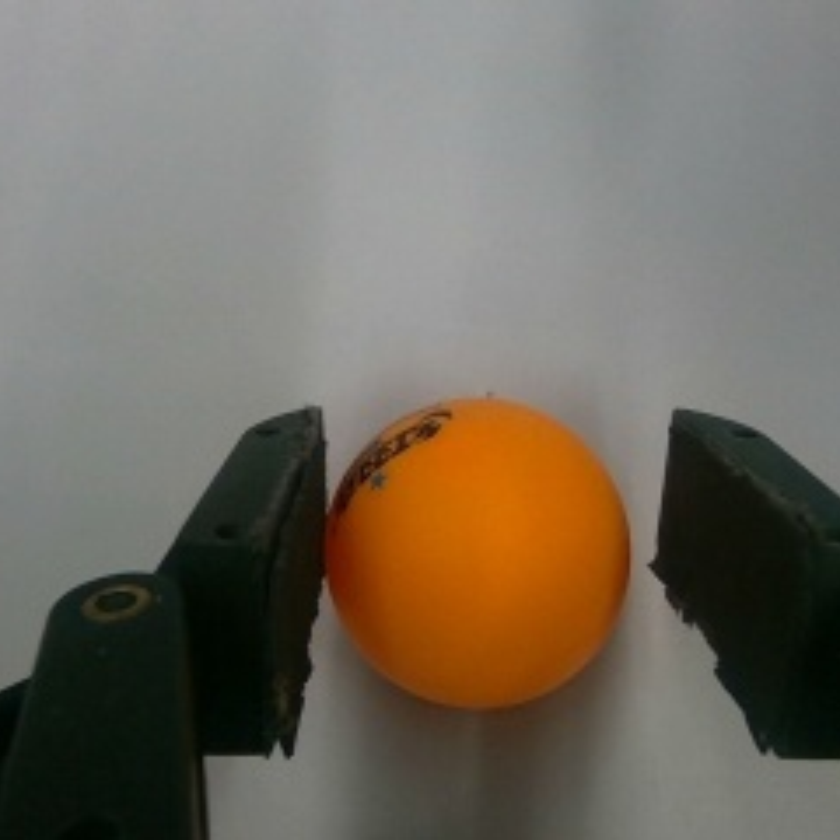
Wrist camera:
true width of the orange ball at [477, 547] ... 33 millimetres
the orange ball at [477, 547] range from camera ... 74 millimetres
